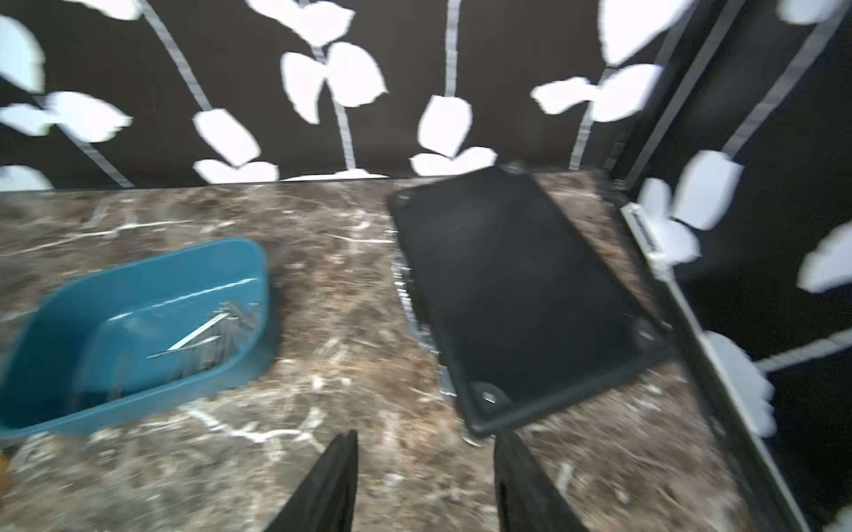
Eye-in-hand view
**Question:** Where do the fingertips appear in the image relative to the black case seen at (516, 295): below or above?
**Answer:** below

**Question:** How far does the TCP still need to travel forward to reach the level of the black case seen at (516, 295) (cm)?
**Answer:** approx. 20.2 centimetres

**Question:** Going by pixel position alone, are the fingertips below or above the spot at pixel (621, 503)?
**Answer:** above

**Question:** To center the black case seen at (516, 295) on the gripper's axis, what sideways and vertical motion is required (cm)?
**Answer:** right: 9.4 centimetres / down: 6.8 centimetres

